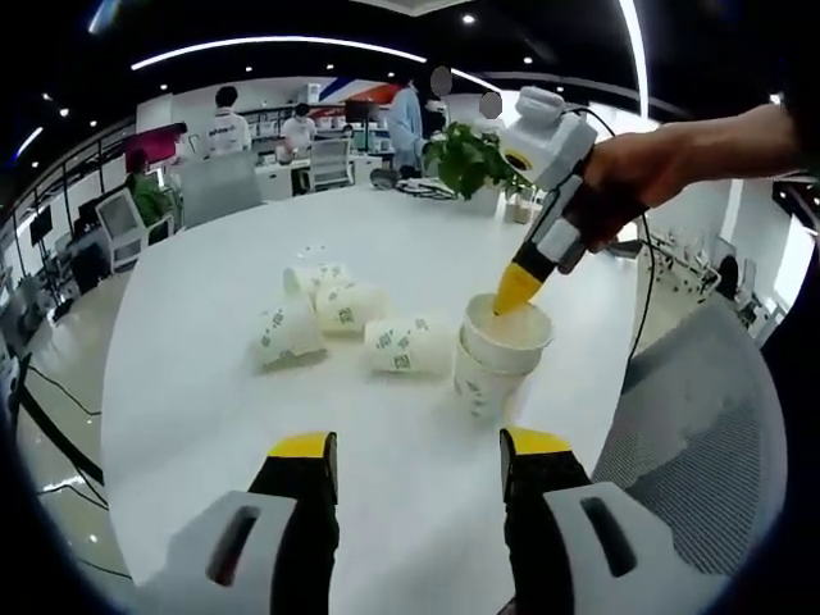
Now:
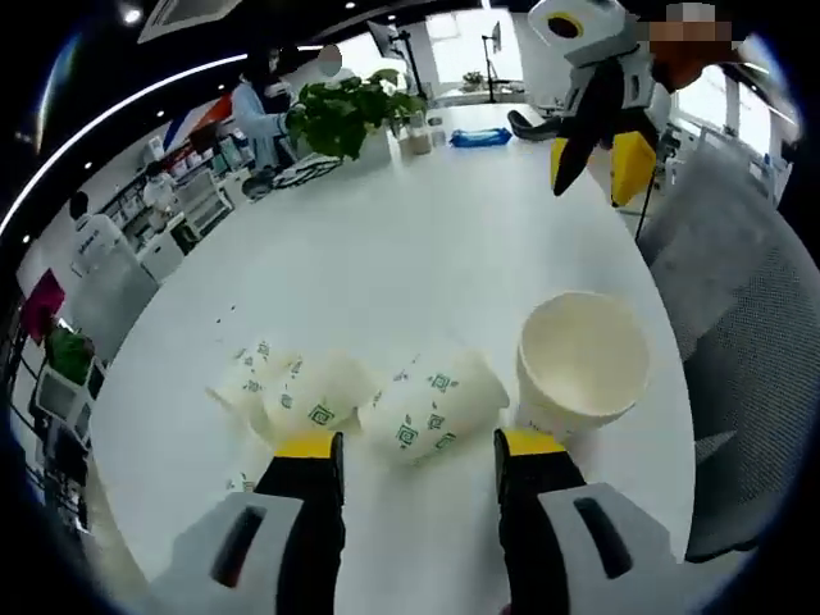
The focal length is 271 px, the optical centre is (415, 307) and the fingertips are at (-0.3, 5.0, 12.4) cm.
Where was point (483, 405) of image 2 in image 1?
[439, 356]
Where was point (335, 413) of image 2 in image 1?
[354, 318]
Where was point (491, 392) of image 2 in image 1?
[443, 348]
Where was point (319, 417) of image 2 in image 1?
[344, 315]
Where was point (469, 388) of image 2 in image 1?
[434, 339]
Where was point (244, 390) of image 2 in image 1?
[311, 281]
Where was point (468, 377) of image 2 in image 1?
[436, 332]
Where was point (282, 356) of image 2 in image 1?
[345, 278]
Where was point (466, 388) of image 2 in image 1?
[433, 337]
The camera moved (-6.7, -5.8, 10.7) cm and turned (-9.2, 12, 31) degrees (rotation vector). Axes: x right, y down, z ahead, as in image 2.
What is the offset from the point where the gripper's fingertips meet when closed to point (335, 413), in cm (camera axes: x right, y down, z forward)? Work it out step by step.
Same point in image 1: (354, 318)
Lens distortion: too large to triangulate
Depth by eye ≈ 17.9 cm
Right of the camera ≈ -5.8 cm
Down from the camera ≈ 7.6 cm
From the fingertips = (right, down, depth) - fingertips = (-5.8, 7.6, 17.9) - (-0.3, 5.0, 12.4) = (-5.5, 2.6, 5.5) cm
If I closed now, would that point be between the fingertips? no
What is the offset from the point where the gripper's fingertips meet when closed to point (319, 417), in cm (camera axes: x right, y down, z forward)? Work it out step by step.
Same point in image 1: (344, 315)
Lens distortion: too large to triangulate
Depth by eye ≈ 17.5 cm
Right of the camera ≈ -6.9 cm
Down from the camera ≈ 7.9 cm
From the fingertips = (right, down, depth) - fingertips = (-6.9, 7.9, 17.5) - (-0.3, 5.0, 12.4) = (-6.6, 2.9, 5.1) cm
If I closed now, would that point be between the fingertips? no
